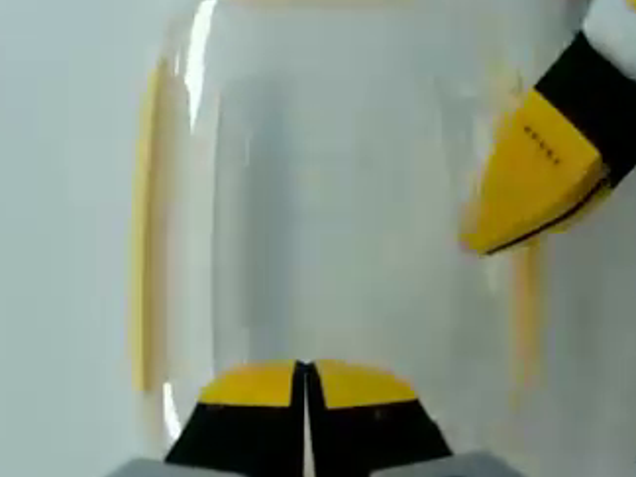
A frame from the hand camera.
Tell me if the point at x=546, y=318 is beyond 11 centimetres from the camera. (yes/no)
yes
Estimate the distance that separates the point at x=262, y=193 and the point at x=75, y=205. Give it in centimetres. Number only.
11.3
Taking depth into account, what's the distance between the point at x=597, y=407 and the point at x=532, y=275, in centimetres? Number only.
10.0
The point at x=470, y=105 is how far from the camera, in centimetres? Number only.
20.8
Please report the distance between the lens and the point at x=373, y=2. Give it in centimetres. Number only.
21.5
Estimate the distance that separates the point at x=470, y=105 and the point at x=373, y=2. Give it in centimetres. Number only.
8.4
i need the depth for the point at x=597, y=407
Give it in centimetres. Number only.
19.3
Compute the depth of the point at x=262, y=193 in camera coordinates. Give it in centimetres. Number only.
20.9
